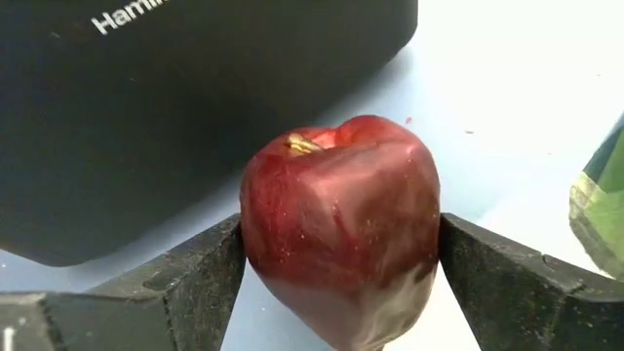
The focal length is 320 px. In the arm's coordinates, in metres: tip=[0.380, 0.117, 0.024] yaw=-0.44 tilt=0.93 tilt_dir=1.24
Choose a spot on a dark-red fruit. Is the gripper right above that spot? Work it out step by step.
Dark-red fruit: pixel (340, 234)
Spot straight below the gripper: (343, 233)
Gap right in the image: about 0.001 m
Gap up in the image: about -0.013 m
Image right, in the arm's axes = (cos(yaw), sin(yaw)) = (cos(-0.44), sin(-0.44)) = (0.905, -0.426)
Image up, in the arm's axes = (-sin(yaw), cos(yaw)) = (0.426, 0.905)
Move = gap right * image right + gap up * image up = 0.001 * (0.905, -0.426) + (-0.013) * (0.426, 0.905) = (-0.005, -0.012) m
Target = tip + move = (0.380, 0.117) + (-0.005, -0.012) = (0.375, 0.105) m
Distance to move = sqrt((-0.005)^2 + (-0.012)^2) = 0.013 m
Lined up (within 0.02 m)? 0.013 < 0.02, so yes
